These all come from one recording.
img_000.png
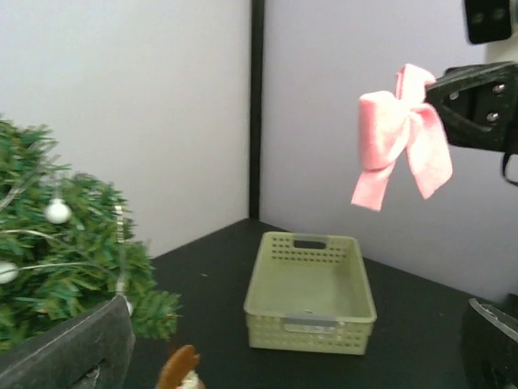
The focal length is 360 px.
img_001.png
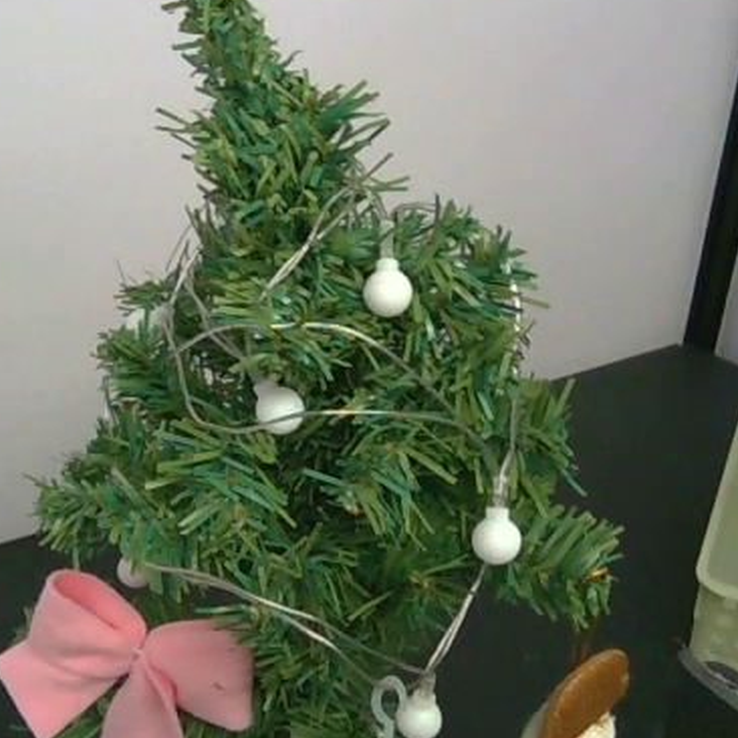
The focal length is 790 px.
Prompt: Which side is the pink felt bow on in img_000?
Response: right

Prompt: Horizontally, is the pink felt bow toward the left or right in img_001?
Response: left

